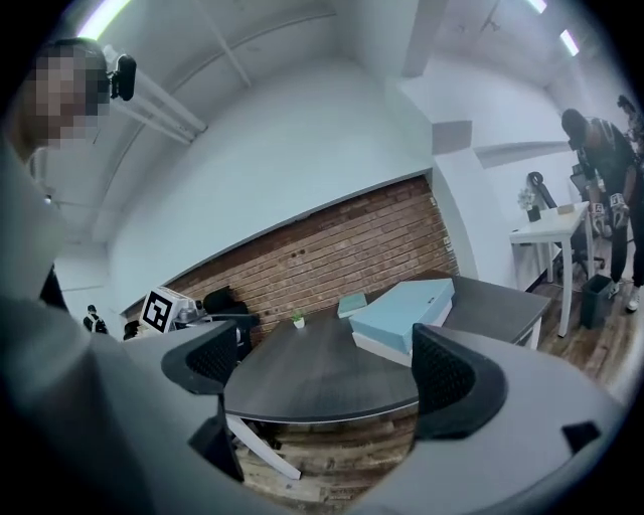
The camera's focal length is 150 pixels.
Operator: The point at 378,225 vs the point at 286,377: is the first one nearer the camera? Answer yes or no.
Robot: no
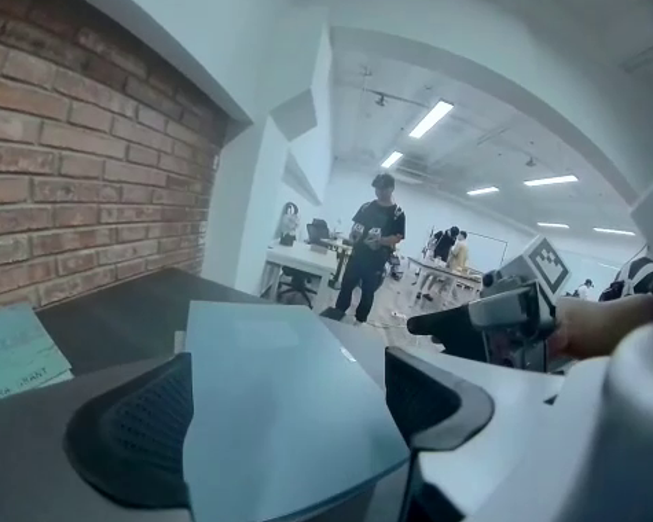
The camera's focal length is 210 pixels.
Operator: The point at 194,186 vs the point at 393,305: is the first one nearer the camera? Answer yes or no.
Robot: yes
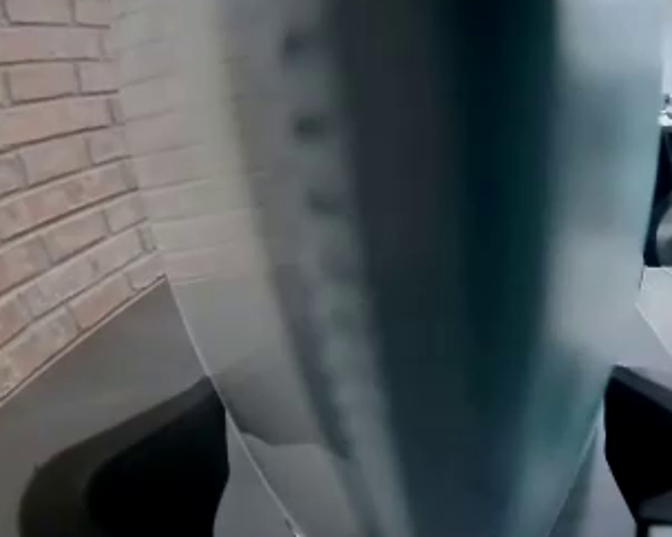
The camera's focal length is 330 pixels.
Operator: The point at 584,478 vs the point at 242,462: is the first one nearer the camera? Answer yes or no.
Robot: yes
